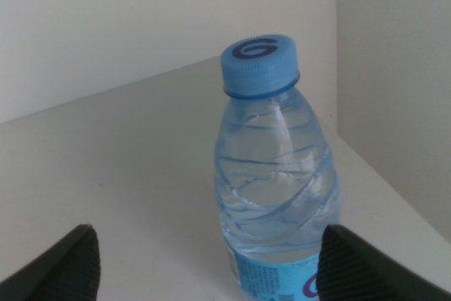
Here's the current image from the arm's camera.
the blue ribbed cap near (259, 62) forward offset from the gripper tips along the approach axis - 5 cm.
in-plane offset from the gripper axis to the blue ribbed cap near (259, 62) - 2 cm right, 5 cm up.
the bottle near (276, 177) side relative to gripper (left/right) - Right.
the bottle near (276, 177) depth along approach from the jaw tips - 6 cm.
